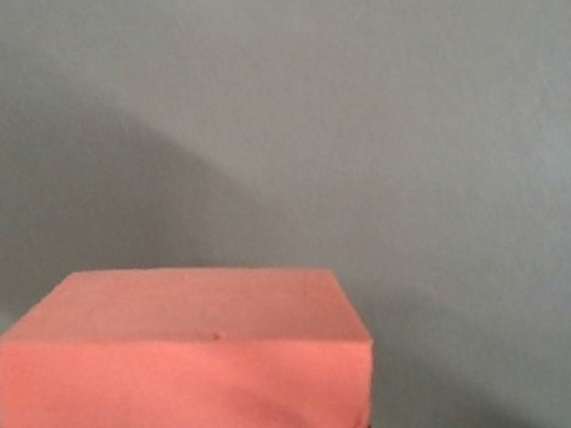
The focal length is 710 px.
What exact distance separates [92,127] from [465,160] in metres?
0.123

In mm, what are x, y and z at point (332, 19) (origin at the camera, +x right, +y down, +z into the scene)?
(15, -62, 223)

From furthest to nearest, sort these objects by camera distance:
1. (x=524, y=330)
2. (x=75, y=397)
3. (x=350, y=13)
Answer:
(x=524, y=330), (x=350, y=13), (x=75, y=397)

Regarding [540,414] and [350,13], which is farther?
[540,414]

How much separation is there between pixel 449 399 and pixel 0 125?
0.180 meters

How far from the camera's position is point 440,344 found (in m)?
0.245

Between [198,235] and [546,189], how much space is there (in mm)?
114

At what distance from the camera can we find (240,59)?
22.7cm

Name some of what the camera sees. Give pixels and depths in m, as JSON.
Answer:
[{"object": "orange block", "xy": [183, 408], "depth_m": 0.114}]

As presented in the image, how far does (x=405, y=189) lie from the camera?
0.234 metres

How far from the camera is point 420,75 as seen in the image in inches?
8.88

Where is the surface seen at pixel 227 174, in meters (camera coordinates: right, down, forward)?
(-0.019, -0.013, 0.235)

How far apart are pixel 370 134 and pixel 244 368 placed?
132 mm

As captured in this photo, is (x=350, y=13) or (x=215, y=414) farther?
(x=350, y=13)

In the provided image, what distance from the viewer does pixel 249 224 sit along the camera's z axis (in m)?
0.239

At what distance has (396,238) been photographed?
0.780ft

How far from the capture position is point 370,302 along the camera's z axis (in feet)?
0.797

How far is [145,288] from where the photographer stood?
155mm
